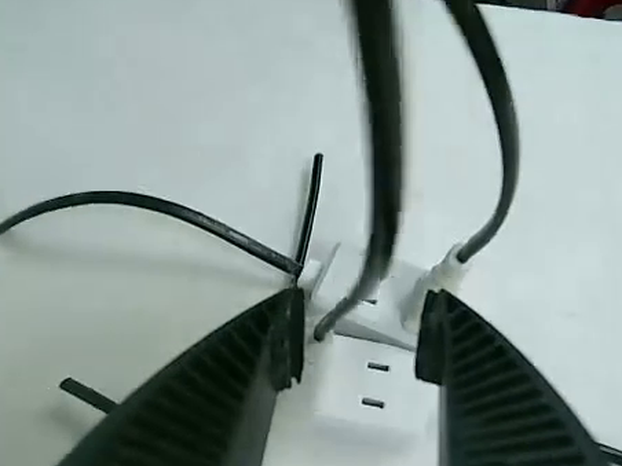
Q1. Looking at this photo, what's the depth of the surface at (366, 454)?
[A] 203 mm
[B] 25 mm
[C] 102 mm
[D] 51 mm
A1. A

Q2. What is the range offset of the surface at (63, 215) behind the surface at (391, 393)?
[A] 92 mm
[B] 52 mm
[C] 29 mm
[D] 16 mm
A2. B

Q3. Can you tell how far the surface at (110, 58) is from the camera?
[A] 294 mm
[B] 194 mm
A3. A

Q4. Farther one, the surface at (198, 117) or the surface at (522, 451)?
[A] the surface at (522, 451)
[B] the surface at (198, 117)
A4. B

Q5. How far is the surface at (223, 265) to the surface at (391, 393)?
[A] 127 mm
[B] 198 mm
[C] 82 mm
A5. C

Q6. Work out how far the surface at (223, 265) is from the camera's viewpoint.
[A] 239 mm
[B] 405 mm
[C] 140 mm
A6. A

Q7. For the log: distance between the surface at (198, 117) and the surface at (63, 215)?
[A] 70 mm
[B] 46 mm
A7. A

